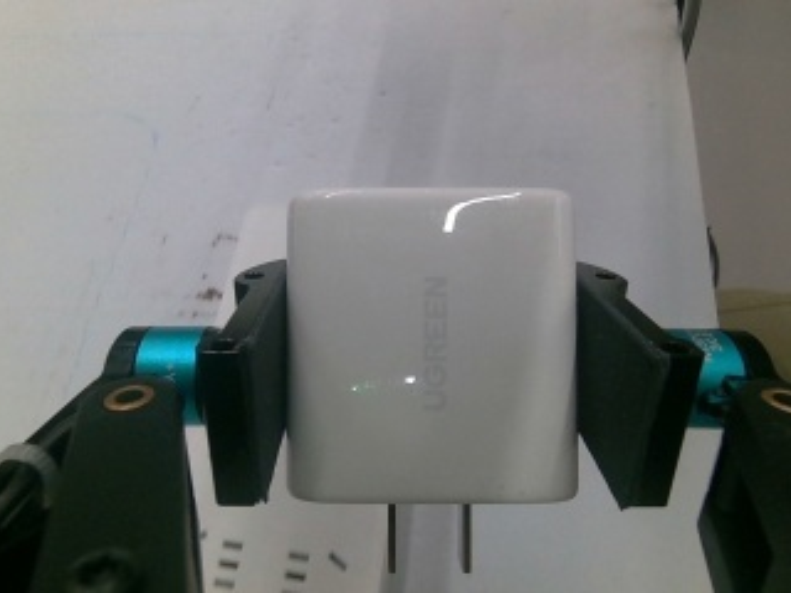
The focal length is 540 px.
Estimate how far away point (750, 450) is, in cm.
6.4
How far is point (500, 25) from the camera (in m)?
0.340
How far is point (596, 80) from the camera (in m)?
0.308
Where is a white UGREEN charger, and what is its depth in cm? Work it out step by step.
Pixel: (431, 270)
Edges: (430, 188), (433, 500)
Size in pixels = √((433 − 430)² + (500 − 188)²) = 312 px
Actual size ≈ 5.0 cm
Depth = focal length × actual size ÷ size in pixels = 540 × 5.0 ÷ 312 = 8.7 cm
